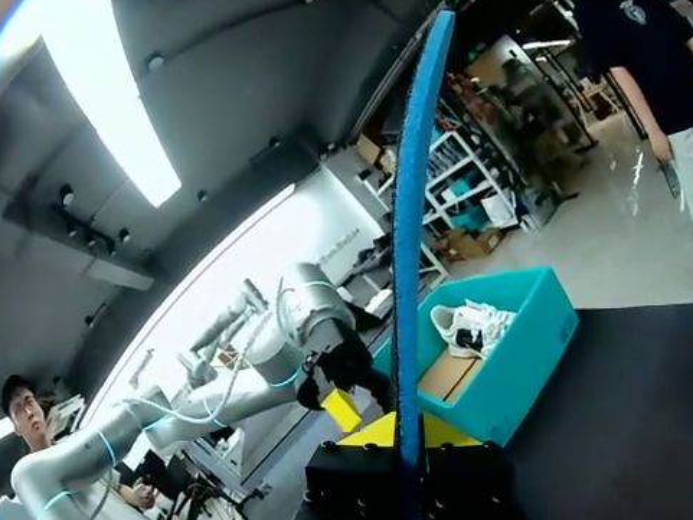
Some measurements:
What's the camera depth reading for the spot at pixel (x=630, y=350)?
~0.28 m.
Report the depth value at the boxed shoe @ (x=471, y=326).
~0.55 m.
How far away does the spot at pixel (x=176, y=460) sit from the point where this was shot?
~1.69 m.
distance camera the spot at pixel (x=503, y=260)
~2.81 m.
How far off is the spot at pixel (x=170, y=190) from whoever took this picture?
~2.15 m.
